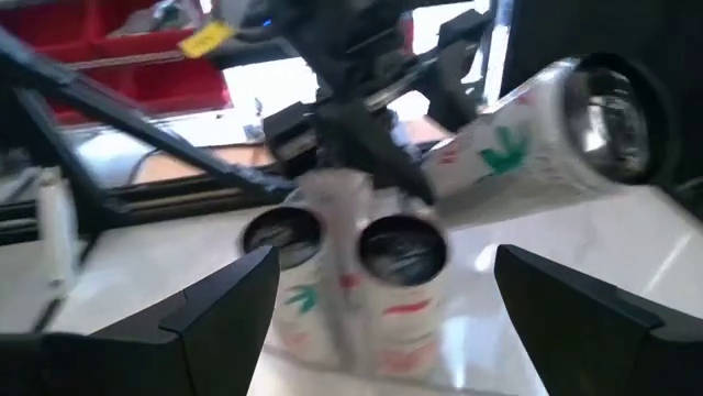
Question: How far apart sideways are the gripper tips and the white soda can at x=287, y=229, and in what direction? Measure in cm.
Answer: 5.5 to the left

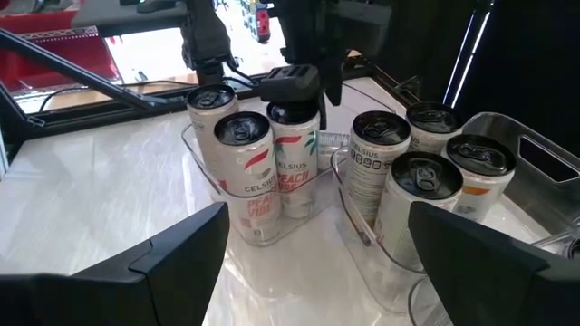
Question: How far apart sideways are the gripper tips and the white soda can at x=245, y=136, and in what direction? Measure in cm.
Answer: 5.6 to the left

